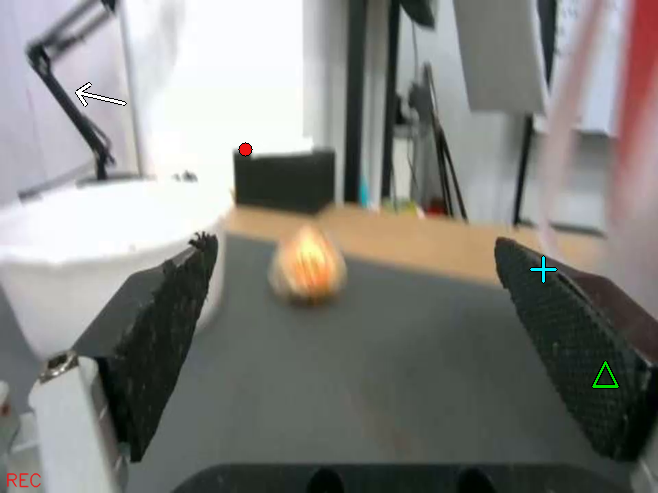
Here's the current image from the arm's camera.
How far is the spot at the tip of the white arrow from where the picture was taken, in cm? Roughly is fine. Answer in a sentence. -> Along the camera's viewing axis, the spot at the tip of the white arrow is 94 cm out.
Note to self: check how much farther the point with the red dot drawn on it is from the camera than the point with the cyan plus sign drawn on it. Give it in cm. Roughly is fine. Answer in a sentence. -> Along the viewing axis, the point with the red dot drawn on it lies beyond the point with the cyan plus sign drawn on it by 62 cm.
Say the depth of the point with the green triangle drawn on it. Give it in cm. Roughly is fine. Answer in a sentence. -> The distance from the camera to the point with the green triangle drawn on it is 8 cm.
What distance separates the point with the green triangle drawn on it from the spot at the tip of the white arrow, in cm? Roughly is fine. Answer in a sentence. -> In the real scene, the point with the green triangle drawn on it and the spot at the tip of the white arrow are separated by 122 cm, point to point.
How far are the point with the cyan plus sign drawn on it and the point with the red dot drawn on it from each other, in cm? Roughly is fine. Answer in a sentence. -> The point with the red dot drawn on it lies at a distance from the point with the cyan plus sign drawn on it of about 68 cm.
